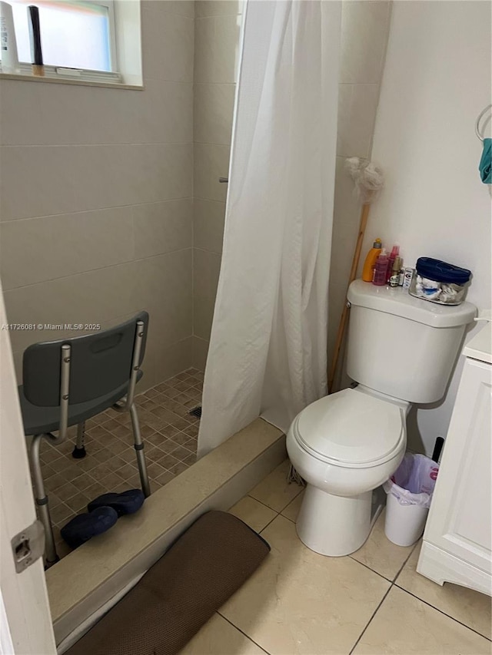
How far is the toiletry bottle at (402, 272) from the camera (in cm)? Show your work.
Edge pixels: (402, 257), (401, 286)
Actual size ~ 10.4 cm
Size in the image = sqrt((402 - 401)**2 + (286 - 257)**2) = 29 px
Focal length ~ 510 px
Depth = focal length * actual size / size in the image = 510 * 10.4 / 29 = 182.9 cm
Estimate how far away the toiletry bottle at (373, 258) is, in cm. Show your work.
Edge pixels: (378, 238), (365, 282)
Actual size ~ 16.5 cm
Size in the image = sqrt((378 - 365)**2 + (282 - 238)**2) = 46 px
Depth = focal length * actual size / size in the image = 510 * 16.5 / 46 = 182.9 cm
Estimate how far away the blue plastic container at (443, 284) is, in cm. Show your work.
Edge pixels: (412, 273), (468, 291)
Actual size ~ 19.4 cm
Size in the image = sqrt((468 - 412)**2 + (291 - 273)**2) = 59 px
Depth = focal length * actual size / size in the image = 510 * 19.4 / 59 = 167.7 cm
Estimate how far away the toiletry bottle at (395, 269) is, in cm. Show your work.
Edge pixels: (398, 255), (393, 287)
Actual size ~ 11.7 cm
Size in the image = sqrt((398 - 393)**2 + (287 - 255)**2) = 32 px
Depth = focal length * actual size / size in the image = 510 * 11.7 / 32 = 186.5 cm
